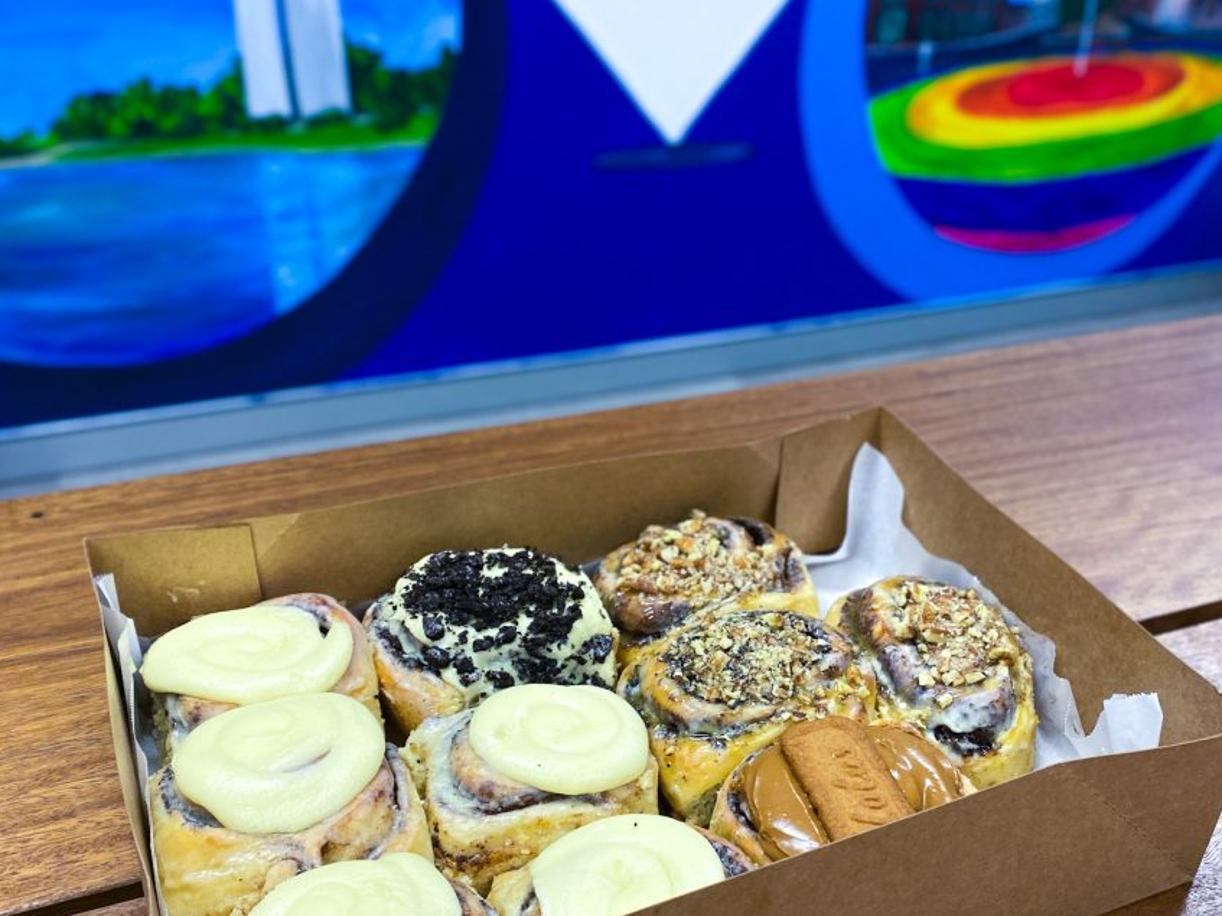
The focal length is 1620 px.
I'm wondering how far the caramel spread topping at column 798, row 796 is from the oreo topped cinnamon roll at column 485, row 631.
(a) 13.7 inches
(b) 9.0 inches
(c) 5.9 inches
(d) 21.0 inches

c

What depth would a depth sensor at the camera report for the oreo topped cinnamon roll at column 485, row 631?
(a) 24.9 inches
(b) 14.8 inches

a

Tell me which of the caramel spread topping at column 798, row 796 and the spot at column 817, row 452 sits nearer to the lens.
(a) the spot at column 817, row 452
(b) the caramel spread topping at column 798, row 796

b

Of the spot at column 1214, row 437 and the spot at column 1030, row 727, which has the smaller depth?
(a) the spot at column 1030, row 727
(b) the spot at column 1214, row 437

a

